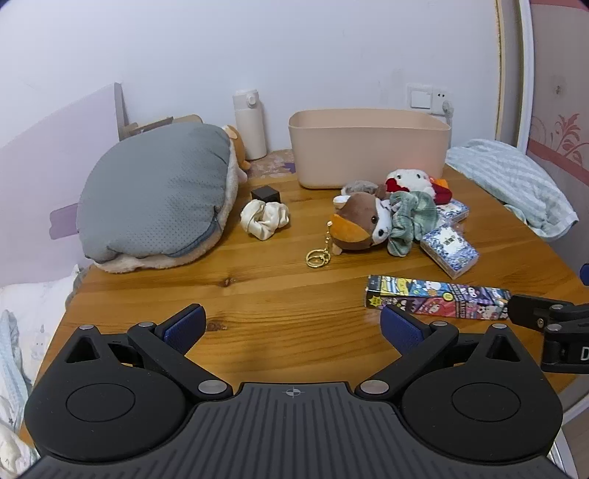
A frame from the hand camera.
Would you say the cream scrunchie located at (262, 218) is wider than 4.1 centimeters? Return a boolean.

True

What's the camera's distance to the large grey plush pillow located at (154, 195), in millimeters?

Looks like 333 millimeters.

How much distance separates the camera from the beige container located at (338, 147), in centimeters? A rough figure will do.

Around 43 centimeters.

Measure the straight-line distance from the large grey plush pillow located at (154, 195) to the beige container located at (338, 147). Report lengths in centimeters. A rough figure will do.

They're about 29 centimeters apart.

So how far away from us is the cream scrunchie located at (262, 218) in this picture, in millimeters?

Estimated at 383 millimeters.

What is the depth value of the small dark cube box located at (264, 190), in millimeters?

439 millimeters from the camera.

